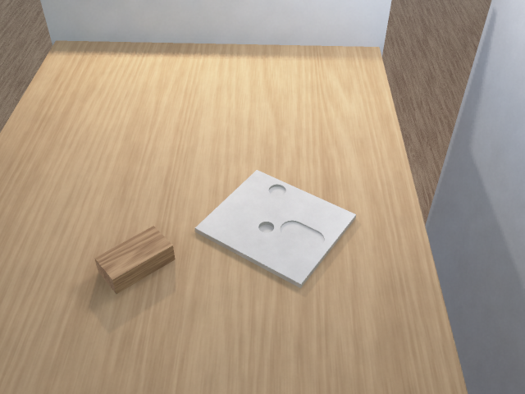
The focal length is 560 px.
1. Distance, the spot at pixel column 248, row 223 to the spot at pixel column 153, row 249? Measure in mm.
170
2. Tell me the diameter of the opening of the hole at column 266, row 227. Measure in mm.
26
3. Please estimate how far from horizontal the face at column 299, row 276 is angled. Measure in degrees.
1
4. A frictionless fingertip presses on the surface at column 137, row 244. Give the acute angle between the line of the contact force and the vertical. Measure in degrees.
0
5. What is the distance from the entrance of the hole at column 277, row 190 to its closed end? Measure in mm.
5
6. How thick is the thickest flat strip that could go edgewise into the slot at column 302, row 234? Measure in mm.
43
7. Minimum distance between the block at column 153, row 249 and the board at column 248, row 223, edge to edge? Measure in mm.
60
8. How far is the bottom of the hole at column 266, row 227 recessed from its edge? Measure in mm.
8
